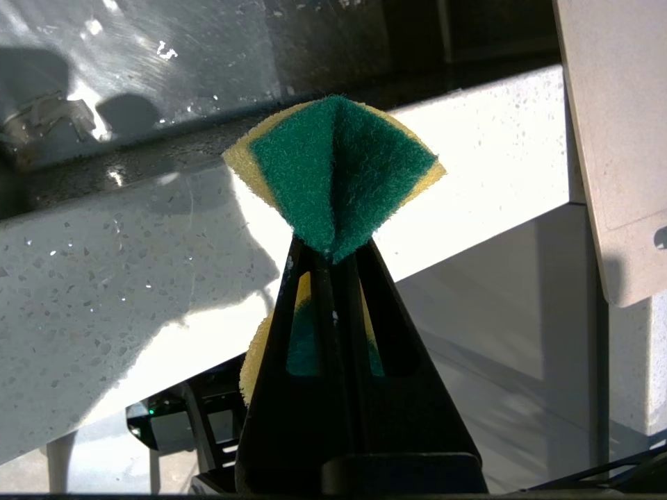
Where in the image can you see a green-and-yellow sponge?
(335,171)

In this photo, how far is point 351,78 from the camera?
1.600ft

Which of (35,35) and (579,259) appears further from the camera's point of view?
(579,259)

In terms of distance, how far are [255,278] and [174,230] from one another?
48mm

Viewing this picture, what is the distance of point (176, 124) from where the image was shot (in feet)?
1.301

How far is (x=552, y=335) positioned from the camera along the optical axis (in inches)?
22.59

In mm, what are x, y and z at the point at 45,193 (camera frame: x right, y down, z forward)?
(-159, -31, 232)

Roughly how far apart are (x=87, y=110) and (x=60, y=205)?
0.729 ft

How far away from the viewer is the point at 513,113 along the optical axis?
0.989 feet

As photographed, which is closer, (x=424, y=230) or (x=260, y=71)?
(x=424, y=230)

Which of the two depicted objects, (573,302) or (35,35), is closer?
(35,35)

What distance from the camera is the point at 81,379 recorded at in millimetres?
190

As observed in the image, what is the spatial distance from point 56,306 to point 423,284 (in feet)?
2.166

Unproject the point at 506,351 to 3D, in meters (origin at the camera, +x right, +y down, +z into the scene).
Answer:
(0.241, 0.143, 0.654)

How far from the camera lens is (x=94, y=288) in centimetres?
18.8

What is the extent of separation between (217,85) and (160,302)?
0.276 metres

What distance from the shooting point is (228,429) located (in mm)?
793

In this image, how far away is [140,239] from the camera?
19.4cm
